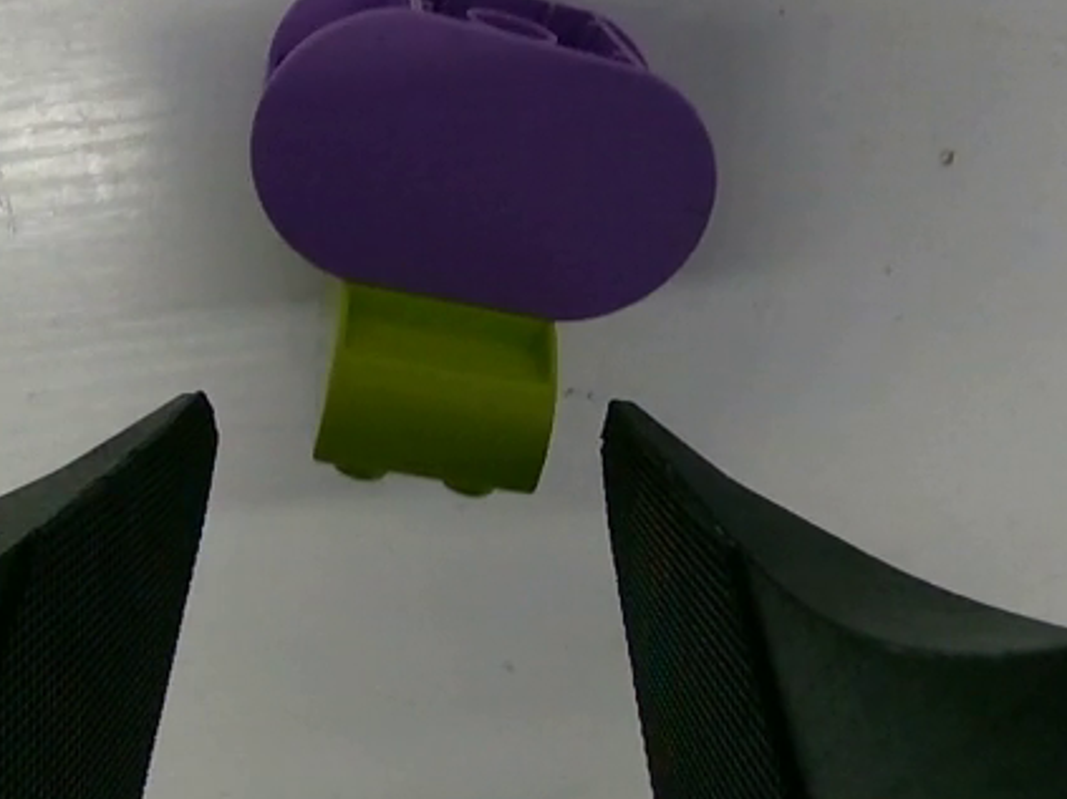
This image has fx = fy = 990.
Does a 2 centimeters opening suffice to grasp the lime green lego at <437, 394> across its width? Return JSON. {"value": false}
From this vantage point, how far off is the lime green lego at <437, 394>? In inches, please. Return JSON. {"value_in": 5.3}
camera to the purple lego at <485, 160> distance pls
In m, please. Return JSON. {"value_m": 0.127}
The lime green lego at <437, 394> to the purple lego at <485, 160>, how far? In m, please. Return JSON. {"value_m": 0.032}
